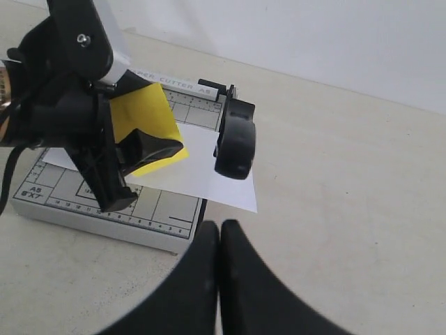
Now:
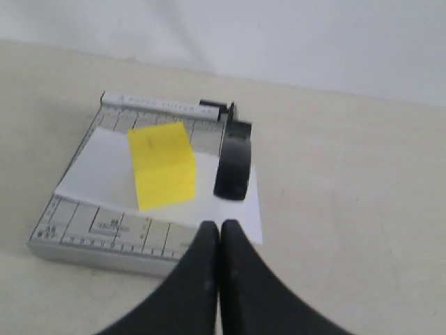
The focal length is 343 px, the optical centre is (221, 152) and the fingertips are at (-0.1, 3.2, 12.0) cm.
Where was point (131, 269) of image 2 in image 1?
[117, 237]
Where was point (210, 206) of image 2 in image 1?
[206, 180]
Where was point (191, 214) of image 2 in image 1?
[184, 187]
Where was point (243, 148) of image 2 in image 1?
[247, 128]
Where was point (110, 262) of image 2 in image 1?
[95, 228]
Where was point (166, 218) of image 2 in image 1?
[158, 187]
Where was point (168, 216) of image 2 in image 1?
[160, 184]
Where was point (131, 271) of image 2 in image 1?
[116, 238]
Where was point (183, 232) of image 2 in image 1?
[174, 204]
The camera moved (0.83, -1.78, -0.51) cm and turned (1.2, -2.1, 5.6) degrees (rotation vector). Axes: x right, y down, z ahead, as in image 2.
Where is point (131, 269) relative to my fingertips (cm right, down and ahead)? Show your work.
Same point in image 1: (117, 237)
Lens distortion: small
Corrected for the turn = (117, 237) rotated by (-1.2, 2.1, -5.6) degrees = (139, 253)
Shift in y = 253 - 269 = -16 px
Pixels from centre = 253 - 152 = 101 px
Depth = (focal length · move down - pixels from centre · move ahead) / shift = (343 · (-1.78) - 101 · (-0.51)) / (-16) = (-610.54 - (-51.51)) / (-16) = -559.03 / (-16) = 34.9 cm
Right of the camera = (x - centre x) · depth / focal length = (131 - 221) · 34.9 / 343 = -9.2 cm
Down from the camera = (y - centre y) · depth / focal length = (269 - 152) · 34.9 / 343 = 11.9 cm
Offset = (right, down, depth) - fingertips = (-9.2, 11.9, 34.9) - (-0.1, 3.2, 12.0) = (-9.1, 8.7, 22.9) cm
Between the fingers? no
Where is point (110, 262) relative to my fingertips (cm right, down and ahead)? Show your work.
Same point in image 1: (95, 228)
Lens distortion: small
Corrected for the turn = (95, 228) rotated by (-1.2, 2.1, -5.6) degrees = (117, 246)
Shift in y = 246 - 262 = -16 px
Pixels from centre = 246 - 152 = 94 px
Depth = (focal length · move down - pixels from centre · move ahead) / shift = (343 · (-1.78) - 94 · (-0.51)) / (-16) = (-610.54 - (-47.94)) / (-16) = -562.6 / (-16) = 35.2 cm
Right of the camera = (x - centre x) · depth / focal length = (110 - 221) · 35.2 / 343 = -11.4 cm
Down from the camera = (y - centre y) · depth / focal length = (262 - 152) · 35.2 / 343 = 11.3 cm
Offset = (right, down, depth) - fingertips = (-11.4, 11.3, 35.2) - (-0.1, 3.2, 12.0) = (-11.3, 8.1, 23.2) cm
Between the fingers? no
